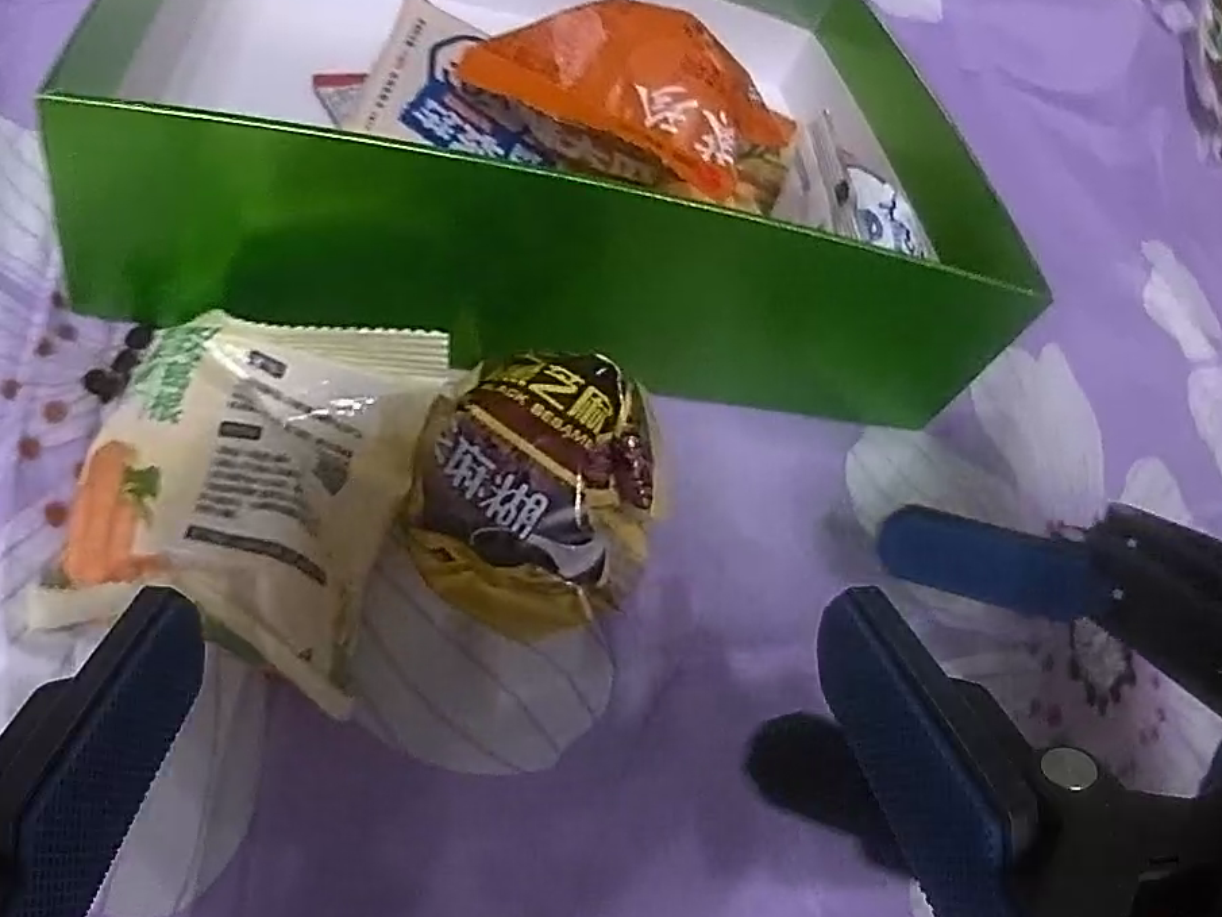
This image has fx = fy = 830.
From the camera's view, the space between the round brown-and-gold packet located at (x=538, y=492) and the pale packet located at (x=238, y=492) lies on which side of the round brown-and-gold packet located at (x=538, y=492), right or left?
Answer:
left
If a radar at the camera scanned the scene, which of the pale packet located at (x=238, y=492) or the white-and-blue packet located at (x=417, y=91) would give the longer echo delay?
Answer:
the white-and-blue packet
Is the right half of the image free of the white-and-blue packet located at (x=417, y=91)?
Answer:
yes
Which side edge of the image is the white-and-blue packet located at (x=417, y=91) not close to, right or left?
Answer:
right
